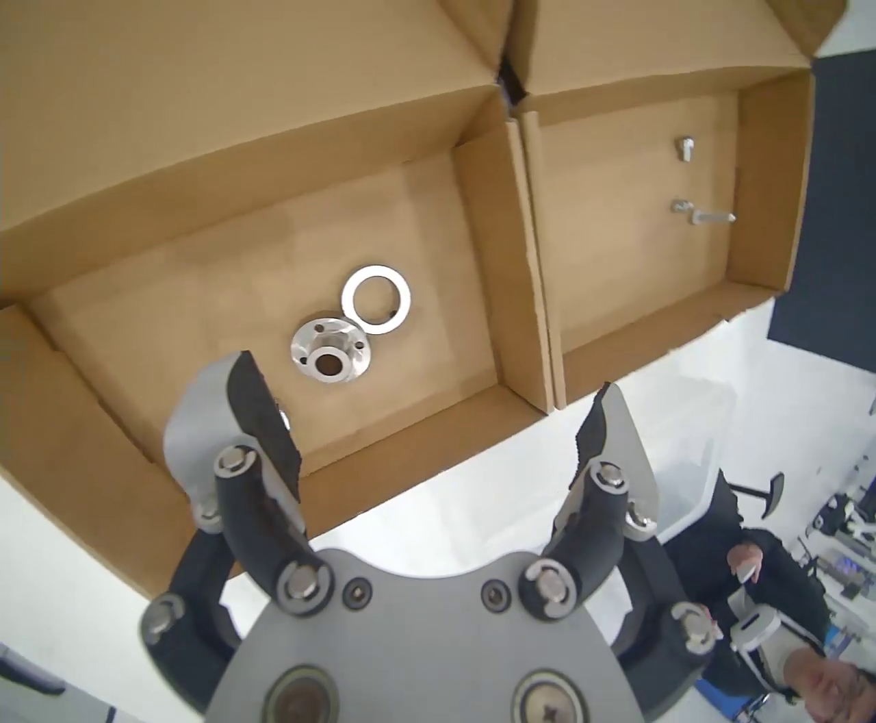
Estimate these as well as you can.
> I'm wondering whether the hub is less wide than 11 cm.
Yes
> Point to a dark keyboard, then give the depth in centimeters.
No dark keyboard in this image
